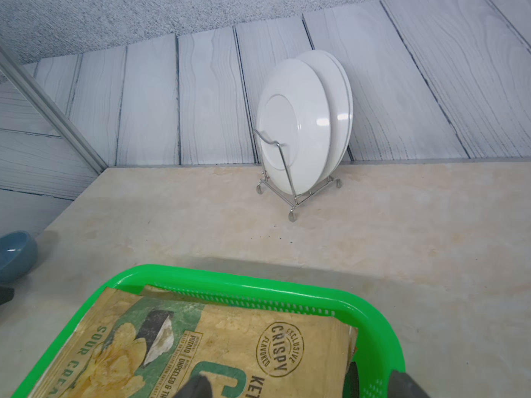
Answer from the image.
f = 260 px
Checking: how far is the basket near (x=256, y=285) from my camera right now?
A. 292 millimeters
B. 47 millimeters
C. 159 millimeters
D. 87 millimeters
A
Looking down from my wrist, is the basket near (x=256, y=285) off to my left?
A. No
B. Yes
B
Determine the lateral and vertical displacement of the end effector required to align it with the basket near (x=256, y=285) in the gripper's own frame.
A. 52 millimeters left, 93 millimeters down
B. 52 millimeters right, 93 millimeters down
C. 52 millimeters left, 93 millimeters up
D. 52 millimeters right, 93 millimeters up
A
